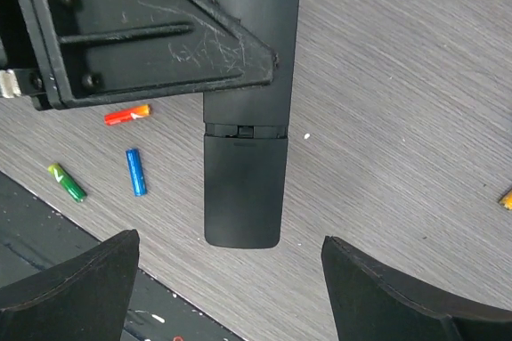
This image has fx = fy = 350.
1. Does the orange battery near <142, 111> lie closer than 20 inches to the tips of the claw?
Yes.
2. need to line the fingers up with the blue battery near <134, 160>, which way, left or right?
I'm going with left.
3. How far does the hand have to reach forward to get level with the blue battery near <134, 160> in inches?
Roughly 6 inches ahead of the tips.
